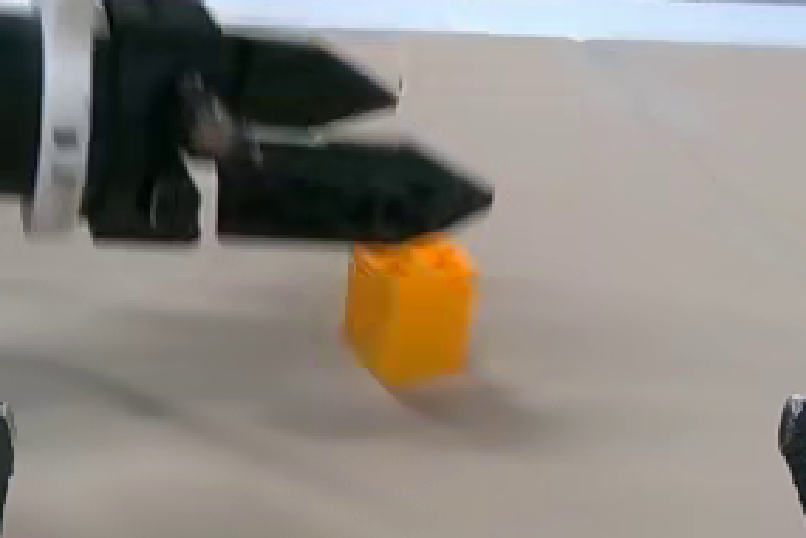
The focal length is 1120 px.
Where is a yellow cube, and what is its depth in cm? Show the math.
Position in the image: (411, 295)
Opposite edges: (346, 312), (470, 312)
Apparent size = 470 - 346 = 124 px
True size ≈ 4.0 cm
Distance = focal length × true size / apparent size = 1120 × 4.0 / 124 = 36.1 cm
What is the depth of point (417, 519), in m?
0.303
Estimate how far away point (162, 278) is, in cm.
40.2
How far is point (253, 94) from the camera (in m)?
0.312
